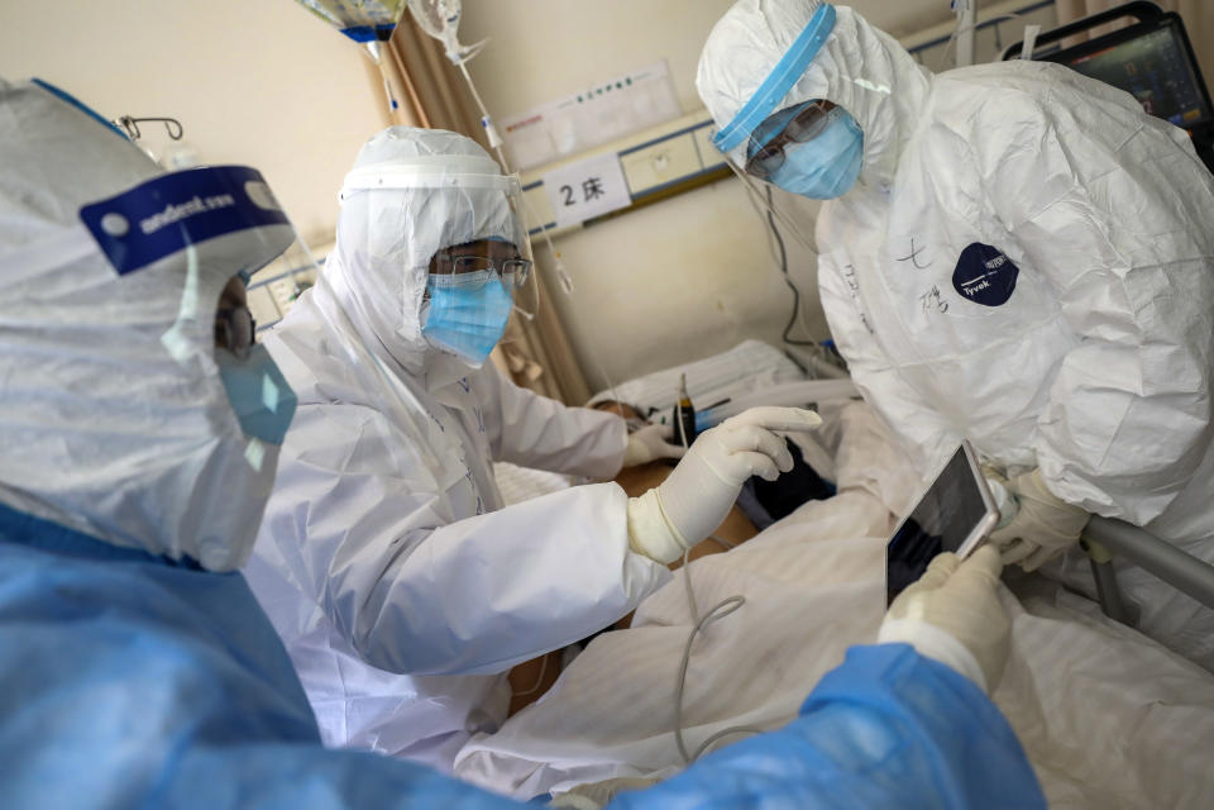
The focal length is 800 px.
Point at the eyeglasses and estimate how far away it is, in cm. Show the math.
Pixel: (483, 267)
Opposite edges: (430, 262), (530, 272)
Apparent span = √((530 - 430)² + (272 - 262)²) = 100 px
Actual span ≈ 13.5 cm
Depth = focal length × actual span / apparent span = 800 × 13.5 / 100 = 108.0 cm
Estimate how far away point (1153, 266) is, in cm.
82.9
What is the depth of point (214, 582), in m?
0.62
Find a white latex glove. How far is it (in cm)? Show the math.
Pixel: (712, 479)
Opposite edges: (634, 547), (798, 408)
Apparent span = √((798 - 634)² + (547 - 408)²) = 215 px
Actual span ≈ 23.0 cm
Depth = focal length × actual span / apparent span = 800 × 23.0 / 215 = 85.6 cm
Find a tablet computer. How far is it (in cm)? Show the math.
Pixel: (941, 522)
Opposite edges: (885, 600), (981, 472)
Apparent span = √((981 - 885)² + (600 - 472)²) = 160 px
Actual span ≈ 14.6 cm
Depth = focal length × actual span / apparent span = 800 × 14.6 / 160 = 73.0 cm
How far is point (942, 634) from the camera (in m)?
0.58
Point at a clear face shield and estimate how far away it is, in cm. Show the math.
Pixel: (453, 246)
Opposite edges: (405, 160), (501, 337)
Apparent span = √((501 - 405)² + (337 - 160)²) = 201 px
Actual span ≈ 26.5 cm
Depth = focal length × actual span / apparent span = 800 × 26.5 / 201 = 105.5 cm
